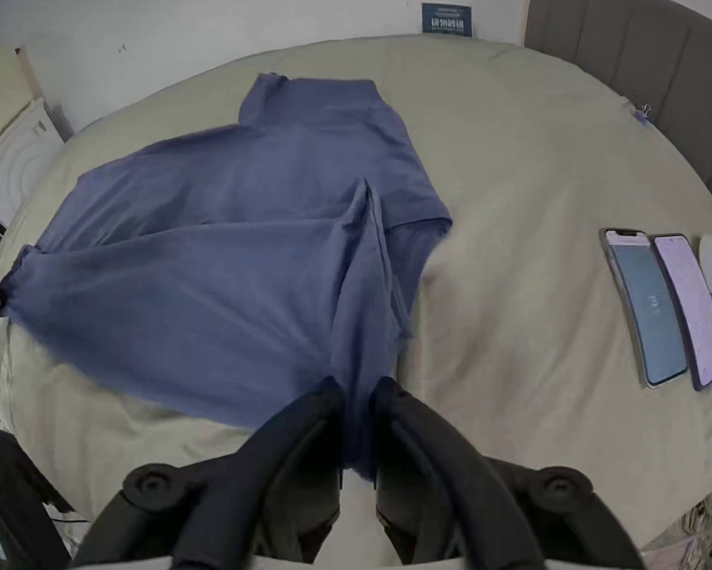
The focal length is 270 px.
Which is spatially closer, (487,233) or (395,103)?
(487,233)

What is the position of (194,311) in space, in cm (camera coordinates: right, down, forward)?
(-12.5, 2.2, 18.7)

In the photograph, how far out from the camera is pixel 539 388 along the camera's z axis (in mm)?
136

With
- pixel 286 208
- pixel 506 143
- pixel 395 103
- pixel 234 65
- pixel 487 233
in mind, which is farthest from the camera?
pixel 234 65

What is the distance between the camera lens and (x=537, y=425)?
0.126 metres

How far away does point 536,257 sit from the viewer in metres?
0.175

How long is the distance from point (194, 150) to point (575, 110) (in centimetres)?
54.9

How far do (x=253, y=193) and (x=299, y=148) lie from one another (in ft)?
0.215

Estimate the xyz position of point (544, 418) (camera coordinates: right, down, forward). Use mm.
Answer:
(113, 84, 127)

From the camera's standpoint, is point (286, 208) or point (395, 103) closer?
point (286, 208)

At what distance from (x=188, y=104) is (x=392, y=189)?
22.91 inches

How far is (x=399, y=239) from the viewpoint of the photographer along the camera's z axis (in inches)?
7.33

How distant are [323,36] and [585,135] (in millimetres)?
892

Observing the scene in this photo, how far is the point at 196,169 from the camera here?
25.7cm

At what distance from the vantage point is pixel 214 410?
155mm

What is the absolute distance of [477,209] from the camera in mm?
200

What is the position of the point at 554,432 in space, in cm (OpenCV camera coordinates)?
(11.9, 9.4, 12.2)

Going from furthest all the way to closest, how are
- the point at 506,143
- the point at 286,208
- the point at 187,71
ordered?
the point at 187,71 → the point at 506,143 → the point at 286,208

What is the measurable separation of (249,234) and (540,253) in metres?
0.229

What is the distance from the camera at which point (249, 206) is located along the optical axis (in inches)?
8.65

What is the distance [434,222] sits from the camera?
19.2 cm

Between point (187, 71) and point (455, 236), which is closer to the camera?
point (455, 236)

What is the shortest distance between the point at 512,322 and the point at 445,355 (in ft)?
0.166
